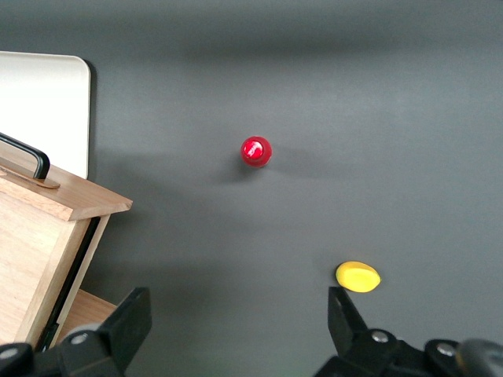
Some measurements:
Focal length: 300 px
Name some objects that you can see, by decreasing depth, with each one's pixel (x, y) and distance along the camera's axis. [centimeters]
white tray: [45, 99]; 61.9 cm
yellow round object: [356, 276]; 59.6 cm
red ball: [256, 151]; 44.8 cm
wooden box: [49, 238]; 38.1 cm

